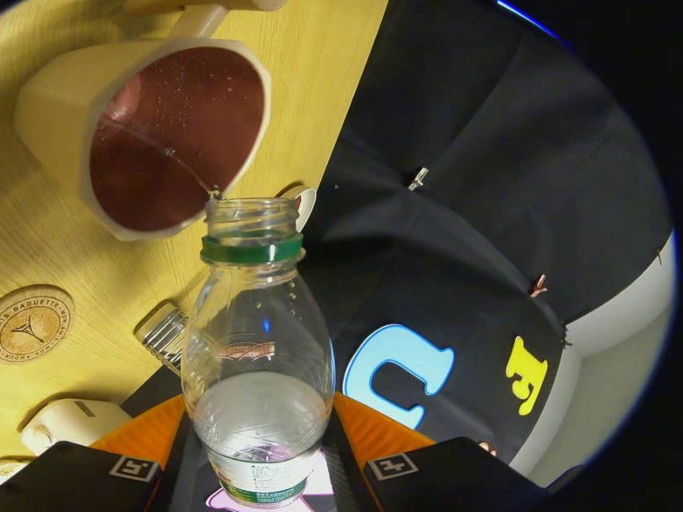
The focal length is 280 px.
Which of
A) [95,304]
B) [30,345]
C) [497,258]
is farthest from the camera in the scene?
[497,258]

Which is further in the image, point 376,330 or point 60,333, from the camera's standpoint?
point 376,330

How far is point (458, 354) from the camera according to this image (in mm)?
766

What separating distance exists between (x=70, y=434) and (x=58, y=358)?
3.96 inches

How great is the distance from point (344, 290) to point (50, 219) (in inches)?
26.60

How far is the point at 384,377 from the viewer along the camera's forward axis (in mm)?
643

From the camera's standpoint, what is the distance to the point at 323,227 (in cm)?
84.7

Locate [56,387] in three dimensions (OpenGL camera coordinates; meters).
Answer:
(-0.294, -0.165, -0.155)

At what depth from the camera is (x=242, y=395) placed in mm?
82

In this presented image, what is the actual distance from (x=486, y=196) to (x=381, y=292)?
562mm

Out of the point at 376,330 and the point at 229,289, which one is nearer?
the point at 229,289

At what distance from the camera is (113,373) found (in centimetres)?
28.0

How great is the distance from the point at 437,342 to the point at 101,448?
818 mm

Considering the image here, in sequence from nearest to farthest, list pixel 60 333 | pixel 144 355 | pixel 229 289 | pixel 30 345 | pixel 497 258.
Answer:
pixel 229 289
pixel 30 345
pixel 60 333
pixel 144 355
pixel 497 258

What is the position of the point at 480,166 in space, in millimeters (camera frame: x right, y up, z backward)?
(497, 345, -850)

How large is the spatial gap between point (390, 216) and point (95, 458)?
0.964m

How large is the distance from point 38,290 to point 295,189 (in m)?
0.454

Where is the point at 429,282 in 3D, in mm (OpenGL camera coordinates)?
(280, -87, -867)

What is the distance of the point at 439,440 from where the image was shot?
608mm

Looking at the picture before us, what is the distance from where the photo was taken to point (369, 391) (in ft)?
2.004

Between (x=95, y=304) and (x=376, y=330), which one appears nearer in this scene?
(x=95, y=304)

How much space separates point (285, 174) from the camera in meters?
0.463

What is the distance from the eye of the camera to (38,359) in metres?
0.123
